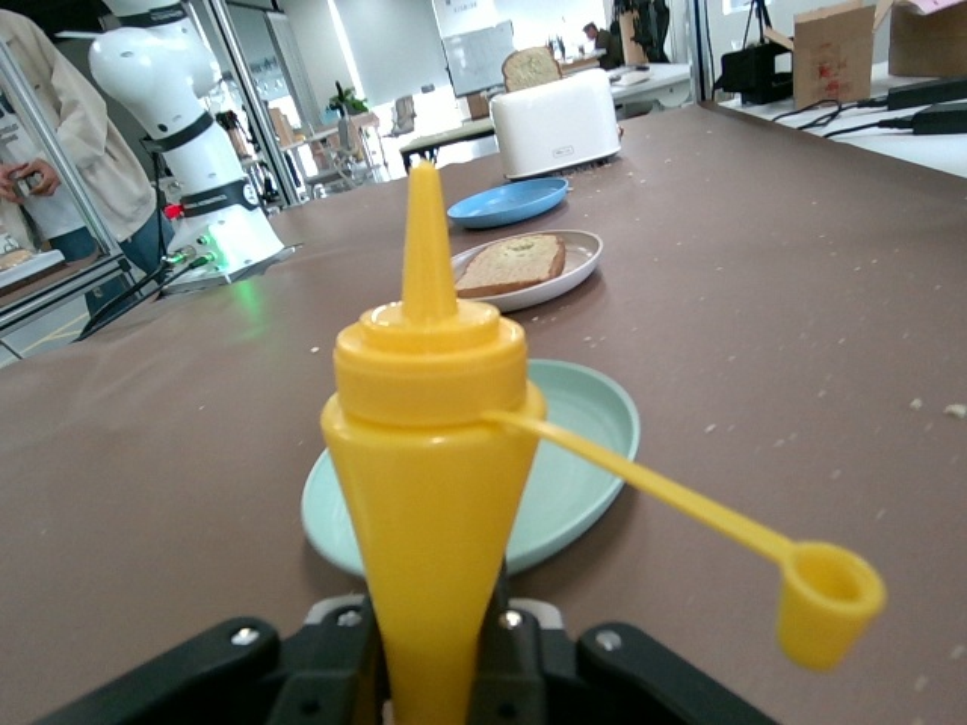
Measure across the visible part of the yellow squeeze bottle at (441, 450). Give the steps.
Physical size ≈ 3.7 cm
Endpoints: (322, 420), (527, 473)
Size in pixels = √((527 - 322)² + (473 - 420)²) = 212 px
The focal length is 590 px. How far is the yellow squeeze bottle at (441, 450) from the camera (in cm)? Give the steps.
Depth = focal length · physical size / size in pixels = 590 · 3.7 / 212 = 10.3 cm
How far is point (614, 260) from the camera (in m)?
0.638
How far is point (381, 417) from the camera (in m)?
0.096
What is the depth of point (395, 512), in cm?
10.0
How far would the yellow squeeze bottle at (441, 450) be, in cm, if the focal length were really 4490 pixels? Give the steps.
Depth = focal length · physical size / size in pixels = 4490 · 3.7 / 212 = 78.4 cm
